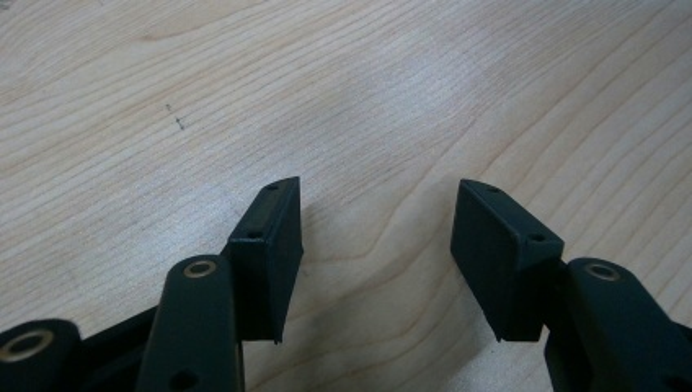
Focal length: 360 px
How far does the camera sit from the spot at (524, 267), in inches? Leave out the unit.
2.7
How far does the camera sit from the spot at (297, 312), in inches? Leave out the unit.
4.1
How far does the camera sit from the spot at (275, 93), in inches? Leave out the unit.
4.9
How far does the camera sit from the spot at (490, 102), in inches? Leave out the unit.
4.8
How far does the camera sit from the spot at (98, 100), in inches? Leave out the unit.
4.8
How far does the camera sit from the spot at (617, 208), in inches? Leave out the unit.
4.4
